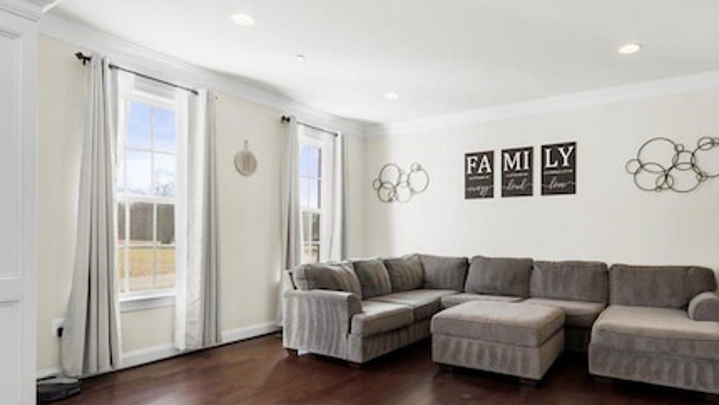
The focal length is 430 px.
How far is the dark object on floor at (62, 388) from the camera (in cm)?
298.4
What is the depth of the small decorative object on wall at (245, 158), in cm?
461.5
